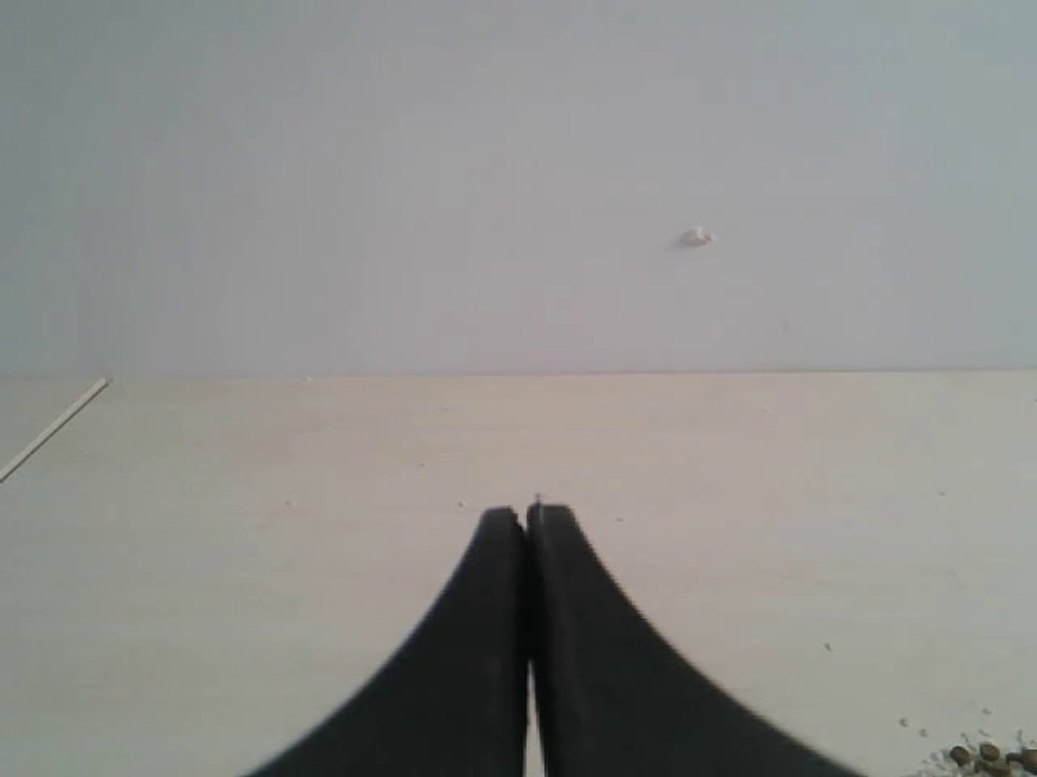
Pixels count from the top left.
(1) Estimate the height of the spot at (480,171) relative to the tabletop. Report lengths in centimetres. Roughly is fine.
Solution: Its height is 18 cm.
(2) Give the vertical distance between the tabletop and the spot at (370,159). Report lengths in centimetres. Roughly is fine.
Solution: It's 19 cm up.
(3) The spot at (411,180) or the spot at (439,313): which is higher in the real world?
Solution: The spot at (411,180) is higher.
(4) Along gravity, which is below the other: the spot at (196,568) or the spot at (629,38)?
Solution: The spot at (196,568) is lower.
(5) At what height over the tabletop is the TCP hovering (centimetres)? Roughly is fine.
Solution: The tips are 22 cm up.
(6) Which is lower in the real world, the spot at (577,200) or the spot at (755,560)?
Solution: The spot at (755,560) is lower.
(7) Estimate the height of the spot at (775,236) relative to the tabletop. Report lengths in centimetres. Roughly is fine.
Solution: Its height is 12 cm.
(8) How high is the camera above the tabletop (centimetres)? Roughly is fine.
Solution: It's 30 cm up.
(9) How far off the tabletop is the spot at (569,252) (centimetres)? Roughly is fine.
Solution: It's 11 cm up.
